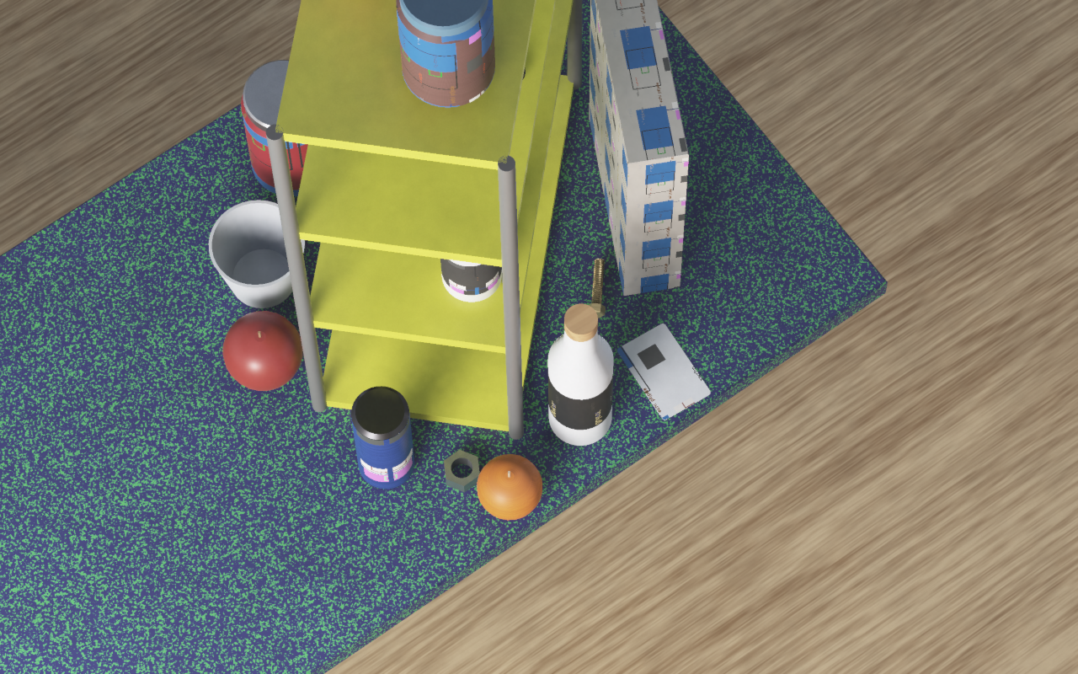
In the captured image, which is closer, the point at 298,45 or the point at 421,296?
the point at 298,45

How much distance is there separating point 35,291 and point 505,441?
479 millimetres

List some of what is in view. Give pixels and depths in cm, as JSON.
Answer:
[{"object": "bottle", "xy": [580, 379], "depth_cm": 334.0}, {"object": "box", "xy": [638, 142], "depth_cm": 327.9}]

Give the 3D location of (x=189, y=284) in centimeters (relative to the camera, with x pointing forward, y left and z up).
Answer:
(354.6, 33.6, 5.1)

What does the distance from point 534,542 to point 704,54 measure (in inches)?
25.88

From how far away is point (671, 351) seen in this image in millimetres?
3514

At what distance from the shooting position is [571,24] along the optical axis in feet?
11.49

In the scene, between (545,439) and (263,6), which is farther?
(263,6)

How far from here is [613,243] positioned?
11.673 feet

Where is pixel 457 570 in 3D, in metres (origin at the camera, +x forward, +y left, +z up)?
(3.429, 0.076, -0.218)

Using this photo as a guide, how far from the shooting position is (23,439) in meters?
3.48

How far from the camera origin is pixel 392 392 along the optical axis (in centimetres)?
335.5

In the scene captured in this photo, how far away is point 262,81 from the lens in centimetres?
346.7

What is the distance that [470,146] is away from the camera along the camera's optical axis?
9.692ft

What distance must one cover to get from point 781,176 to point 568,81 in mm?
230

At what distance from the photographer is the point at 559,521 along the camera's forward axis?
419.9cm

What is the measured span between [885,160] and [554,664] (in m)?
0.74
